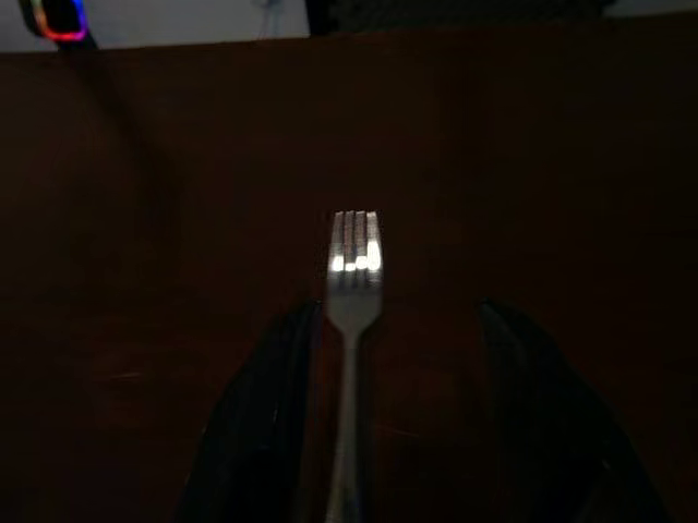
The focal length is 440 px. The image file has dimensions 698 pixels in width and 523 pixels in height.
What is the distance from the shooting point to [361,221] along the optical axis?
7.30 inches

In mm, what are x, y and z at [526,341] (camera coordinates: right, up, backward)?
(35, -17, -86)

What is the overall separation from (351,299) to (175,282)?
84 millimetres

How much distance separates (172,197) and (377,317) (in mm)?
137

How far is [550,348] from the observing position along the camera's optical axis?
0.277 ft

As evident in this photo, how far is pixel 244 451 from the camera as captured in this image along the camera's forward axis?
63 mm

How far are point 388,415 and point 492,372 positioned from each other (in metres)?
0.044

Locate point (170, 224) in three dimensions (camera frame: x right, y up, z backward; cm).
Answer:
(-8.6, 1.5, -21.1)

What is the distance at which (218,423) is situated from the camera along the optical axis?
6.9 cm

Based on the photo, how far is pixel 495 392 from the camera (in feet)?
0.301

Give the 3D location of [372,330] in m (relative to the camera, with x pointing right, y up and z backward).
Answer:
(0.007, -0.024, -0.141)

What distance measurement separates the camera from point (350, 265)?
6.23 inches

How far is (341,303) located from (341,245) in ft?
0.109

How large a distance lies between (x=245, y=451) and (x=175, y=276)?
138 mm

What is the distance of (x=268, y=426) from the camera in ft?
0.219

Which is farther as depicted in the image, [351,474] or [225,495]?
[351,474]

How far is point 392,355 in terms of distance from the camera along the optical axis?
0.460 feet

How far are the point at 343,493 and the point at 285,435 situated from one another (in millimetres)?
56

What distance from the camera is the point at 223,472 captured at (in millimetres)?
61

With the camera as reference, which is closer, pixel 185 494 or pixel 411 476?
pixel 185 494

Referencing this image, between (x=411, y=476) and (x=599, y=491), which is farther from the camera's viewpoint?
(x=411, y=476)
